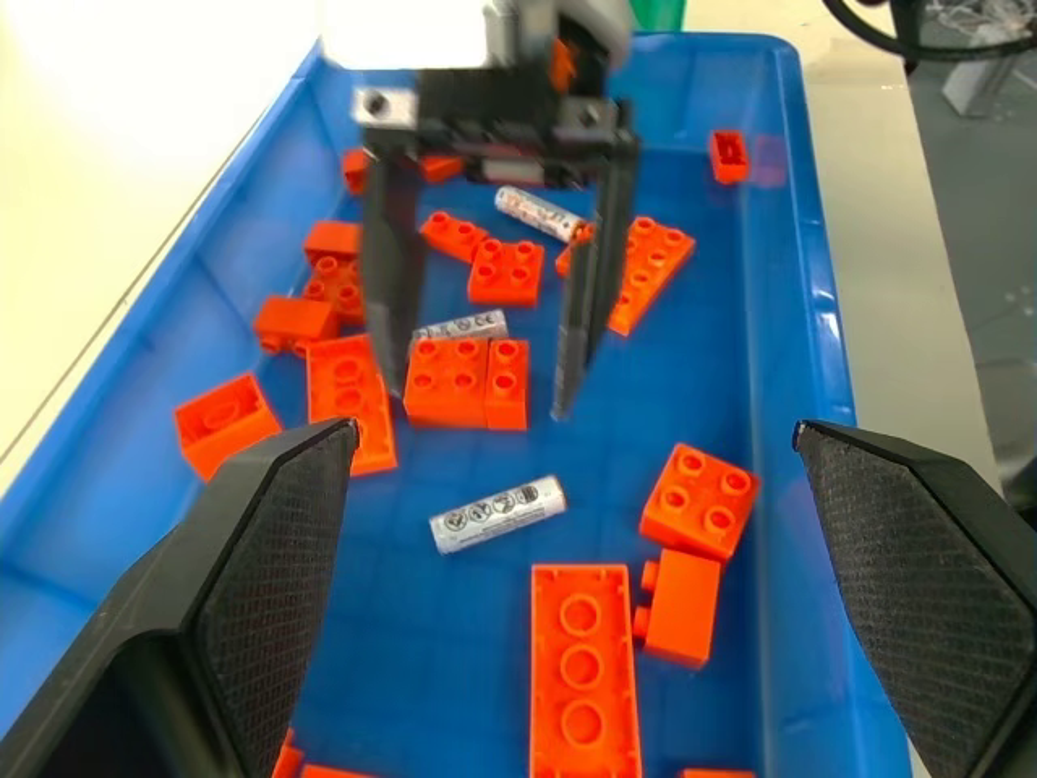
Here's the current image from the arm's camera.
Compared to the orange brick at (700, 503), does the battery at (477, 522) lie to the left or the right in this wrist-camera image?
Left
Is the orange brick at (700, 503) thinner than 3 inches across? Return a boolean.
True
